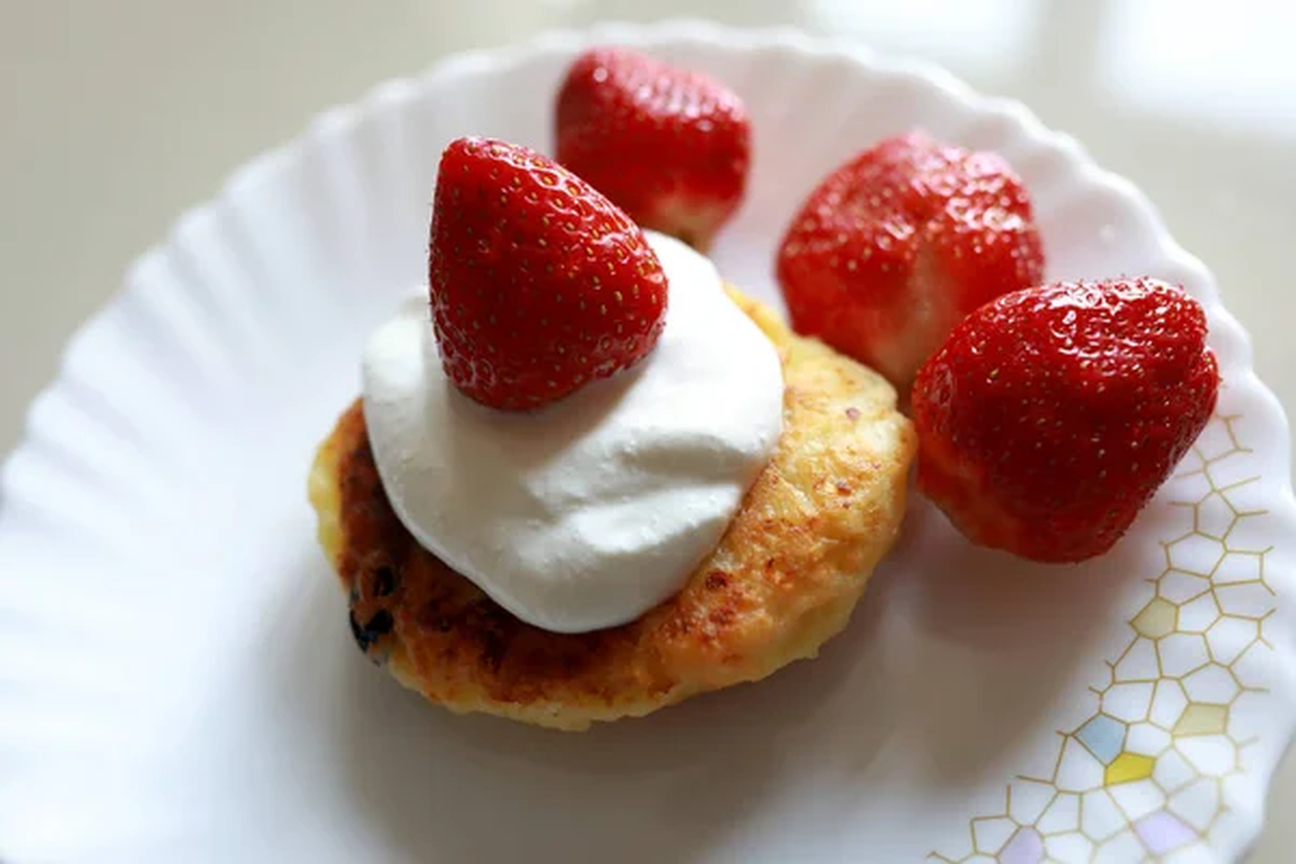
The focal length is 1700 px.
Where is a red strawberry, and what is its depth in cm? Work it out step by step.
Pixel: (1063, 413)
Opposite edges: (938, 504), (1202, 312)
Apparent span = sqrt((1202 - 938)^2 + (504 - 312)^2) = 326 px
Real span ≈ 3.9 cm
Depth = focal length * real span / apparent span = 1700 * 3.9 / 326 = 20.3 cm
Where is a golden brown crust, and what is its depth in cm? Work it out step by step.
Pixel: (683, 633)
Opposite edges: (359, 638), (903, 500)
Apparent span = sqrt((903 - 359)^2 + (638 - 500)^2) = 561 px
Real span ≈ 7.0 cm
Depth = focal length * real span / apparent span = 1700 * 7.0 / 561 = 21.2 cm
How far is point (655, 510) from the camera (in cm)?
20.5
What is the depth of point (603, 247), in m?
0.20
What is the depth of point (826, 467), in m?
0.21
